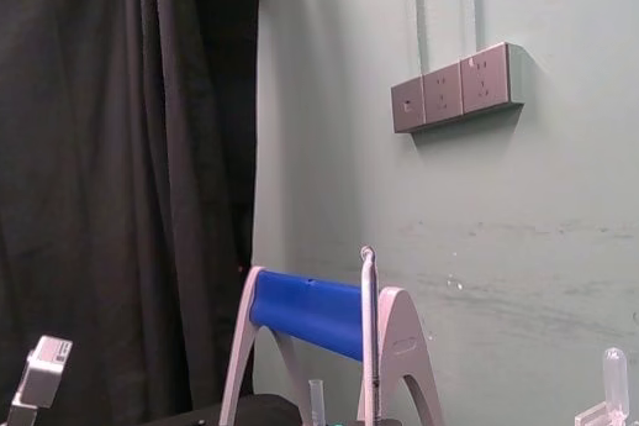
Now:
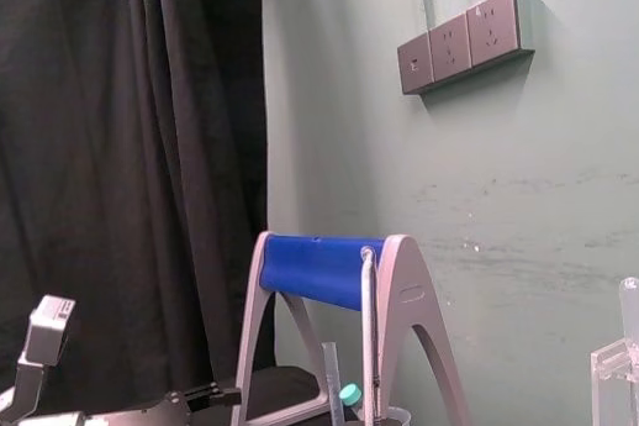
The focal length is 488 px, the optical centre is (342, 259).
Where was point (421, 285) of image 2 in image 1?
[413, 337]
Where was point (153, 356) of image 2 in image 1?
[130, 376]
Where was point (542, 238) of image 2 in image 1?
[524, 282]
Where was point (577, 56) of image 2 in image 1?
[564, 113]
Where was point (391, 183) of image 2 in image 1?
[378, 216]
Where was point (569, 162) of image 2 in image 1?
[552, 212]
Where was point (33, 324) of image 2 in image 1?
[31, 366]
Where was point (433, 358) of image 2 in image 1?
[421, 406]
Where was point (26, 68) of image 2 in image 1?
[17, 81]
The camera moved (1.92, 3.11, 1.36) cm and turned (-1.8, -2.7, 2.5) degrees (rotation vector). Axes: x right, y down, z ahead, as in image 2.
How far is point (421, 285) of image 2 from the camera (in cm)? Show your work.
Match in image 1: (413, 337)
Lens distortion: small
Without the rotation = (413, 337) rotated by (1.8, 2.7, -2.5) degrees = (439, 318)
Parallax in y = 318 - 285 = 33 px
Pixels from centre = 318 - 259 = 59 px
Depth = (focal length * move down - pixels from centre * move ahead) / parallax = (488 * 3.11 - 59 * 1.36) / 33 = (1517.68 - 80.24) / 33 = 1437.44 / 33 = 43.6 cm
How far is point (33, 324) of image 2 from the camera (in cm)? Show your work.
Match in image 1: (31, 366)
Lens distortion: small
Without the rotation = (31, 366) rotated by (1.8, 2.7, -2.5) degrees = (69, 360)
Parallax in x = 69 - 33 = 36 px
Pixels from centre = 69 - 342 = -273 px
Depth = (focal length * move right - pixels from centre * move ahead) / parallax = (488 * 1.92 - (-273) * 1.36) / 36 = (936.96 - (-371.28)) / 36 = 1308.24 / 36 = 36.3 cm
